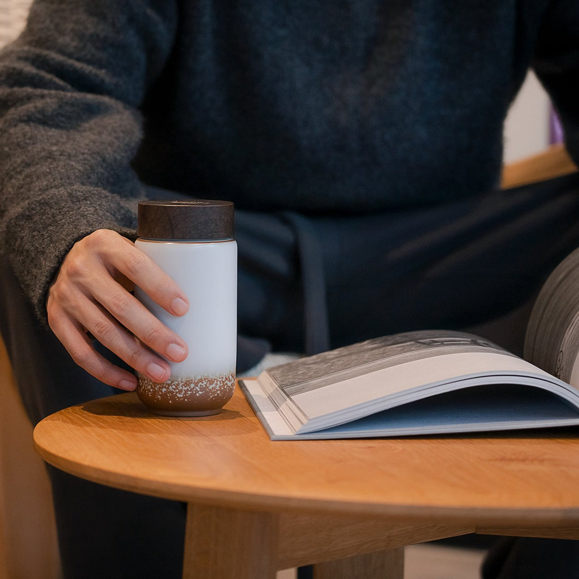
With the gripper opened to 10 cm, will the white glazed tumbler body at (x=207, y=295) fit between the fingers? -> Yes.
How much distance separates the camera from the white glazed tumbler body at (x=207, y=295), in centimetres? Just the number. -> 73.1
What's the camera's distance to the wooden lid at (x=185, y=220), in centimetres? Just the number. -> 71.8
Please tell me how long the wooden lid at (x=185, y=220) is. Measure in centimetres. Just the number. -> 6.6
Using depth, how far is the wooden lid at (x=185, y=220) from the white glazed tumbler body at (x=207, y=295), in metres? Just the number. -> 0.057
